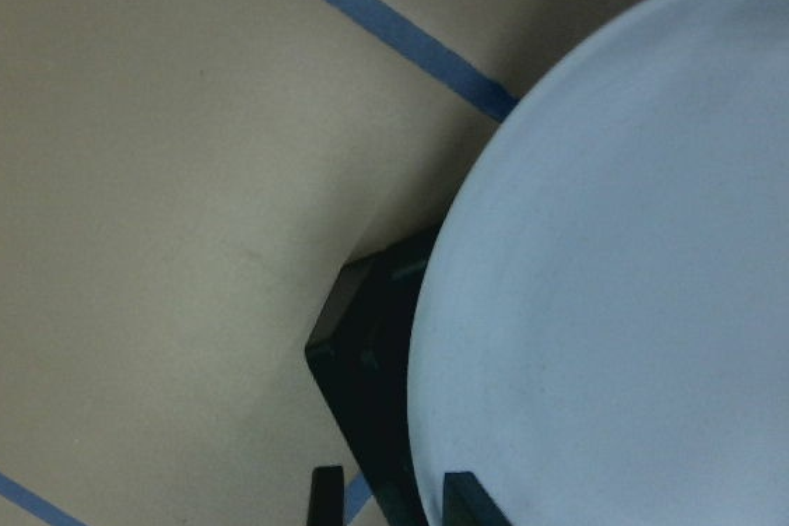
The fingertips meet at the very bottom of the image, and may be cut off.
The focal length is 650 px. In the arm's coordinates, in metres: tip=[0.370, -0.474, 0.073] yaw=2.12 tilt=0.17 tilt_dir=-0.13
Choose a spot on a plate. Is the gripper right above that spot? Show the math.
Plate: at (600, 342)
Where the gripper would land: (395, 503)
Error right in the picture ≈ 0.059 m
Error up in the picture ≈ 0.028 m
Picture right, in the arm's axes = (cos(yaw), sin(yaw)) = (cos(2.12), sin(2.12)) = (-0.522, 0.853)
Picture up, in the arm's axes = (-sin(yaw), cos(yaw)) = (-0.853, -0.522)
Move = error right × picture right + error up × picture up = 0.059 × (-0.522, 0.853) + 0.028 × (-0.853, -0.522) = (-0.055, 0.036) m
Target = tip + move = (0.370, -0.474) + (-0.055, 0.036) = (0.315, -0.438) m
Length of the move = √((-0.055)² + 0.036²) = 0.066 m
Lined up (within 0.02 m)? 0.066 ≥ 0.02, so no
